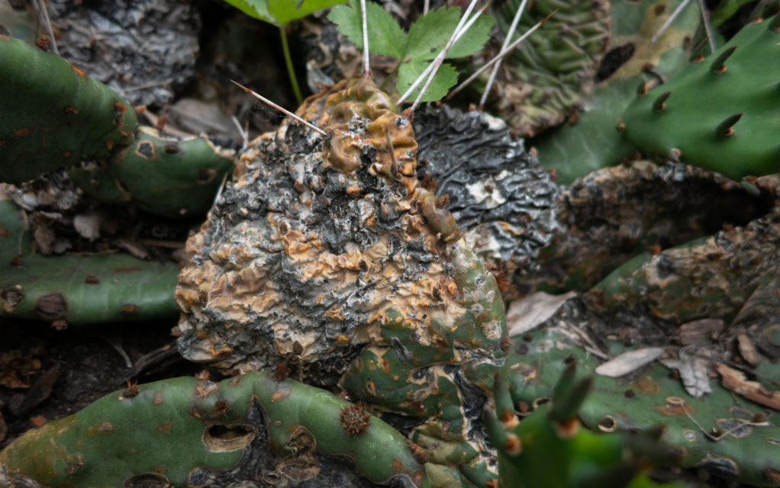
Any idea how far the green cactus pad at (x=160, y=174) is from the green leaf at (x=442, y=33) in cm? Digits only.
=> 8.6
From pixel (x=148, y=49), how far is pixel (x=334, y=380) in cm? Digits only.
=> 12.2
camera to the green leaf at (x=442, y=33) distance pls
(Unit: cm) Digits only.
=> 17.3
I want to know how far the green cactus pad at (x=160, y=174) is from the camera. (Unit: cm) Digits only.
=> 18.0
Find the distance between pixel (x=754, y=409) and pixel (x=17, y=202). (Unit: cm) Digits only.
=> 21.3
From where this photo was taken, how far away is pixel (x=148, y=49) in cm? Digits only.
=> 20.7
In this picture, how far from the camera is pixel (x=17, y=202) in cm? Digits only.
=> 18.0
